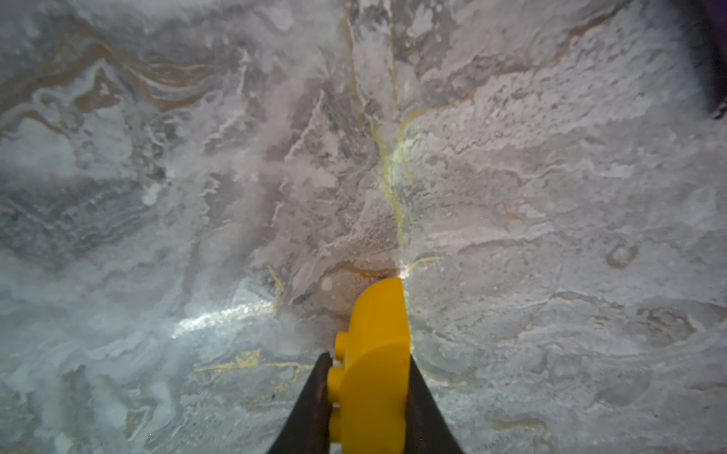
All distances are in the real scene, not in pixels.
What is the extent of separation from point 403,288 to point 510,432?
10.4 centimetres

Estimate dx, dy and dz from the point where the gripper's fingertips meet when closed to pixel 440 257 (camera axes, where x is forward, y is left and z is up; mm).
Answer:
(5, -30, 37)

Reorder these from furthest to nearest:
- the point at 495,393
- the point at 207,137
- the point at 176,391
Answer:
the point at 495,393 > the point at 176,391 > the point at 207,137

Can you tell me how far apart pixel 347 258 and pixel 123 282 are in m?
0.08

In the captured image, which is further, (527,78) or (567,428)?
(567,428)

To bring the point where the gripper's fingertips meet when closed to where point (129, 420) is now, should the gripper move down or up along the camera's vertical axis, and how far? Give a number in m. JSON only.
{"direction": "down", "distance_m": 0.025}

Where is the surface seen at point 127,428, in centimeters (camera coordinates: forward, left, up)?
(10.4, 9.7, -7.9)

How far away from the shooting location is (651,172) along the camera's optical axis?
100 mm

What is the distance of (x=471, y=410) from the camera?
0.410 ft

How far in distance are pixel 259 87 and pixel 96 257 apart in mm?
76

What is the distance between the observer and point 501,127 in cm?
8.8

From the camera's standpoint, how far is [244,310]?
0.10 metres

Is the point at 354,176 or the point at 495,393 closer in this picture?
the point at 354,176

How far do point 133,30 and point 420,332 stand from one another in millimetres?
132

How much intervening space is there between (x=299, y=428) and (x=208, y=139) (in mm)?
79

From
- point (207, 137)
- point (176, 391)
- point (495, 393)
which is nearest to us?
point (207, 137)

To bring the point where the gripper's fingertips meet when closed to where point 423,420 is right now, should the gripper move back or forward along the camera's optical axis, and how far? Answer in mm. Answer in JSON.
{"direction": "back", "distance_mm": 31}

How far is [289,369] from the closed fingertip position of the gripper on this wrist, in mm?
33

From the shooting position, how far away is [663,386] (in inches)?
5.40

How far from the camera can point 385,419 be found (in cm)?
7.4

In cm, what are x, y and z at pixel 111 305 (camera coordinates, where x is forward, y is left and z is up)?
(8.9, 8.9, -2.8)

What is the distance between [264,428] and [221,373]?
33 millimetres

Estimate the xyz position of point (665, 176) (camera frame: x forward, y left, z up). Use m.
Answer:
(0.101, -0.119, 0.017)

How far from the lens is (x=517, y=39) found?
0.265 ft

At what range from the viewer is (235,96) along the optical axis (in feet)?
0.25

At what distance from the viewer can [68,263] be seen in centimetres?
8.4

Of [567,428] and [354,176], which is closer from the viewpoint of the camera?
[354,176]
